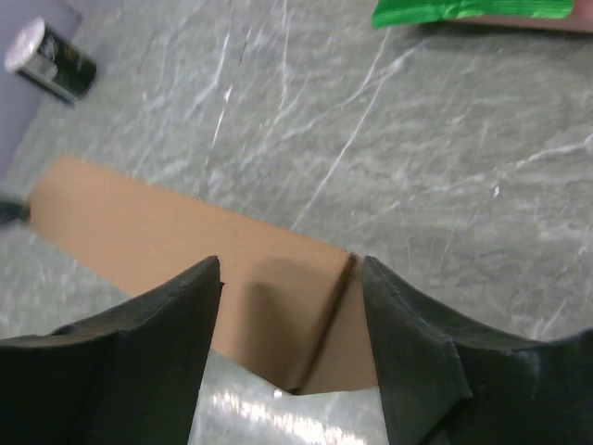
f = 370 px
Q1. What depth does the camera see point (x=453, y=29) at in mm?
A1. About 390 mm

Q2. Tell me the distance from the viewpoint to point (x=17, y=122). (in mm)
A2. About 738 mm

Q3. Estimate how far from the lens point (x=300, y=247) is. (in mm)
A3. About 164 mm

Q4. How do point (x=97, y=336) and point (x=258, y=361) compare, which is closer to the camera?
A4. Point (x=97, y=336)

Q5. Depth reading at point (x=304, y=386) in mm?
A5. About 148 mm

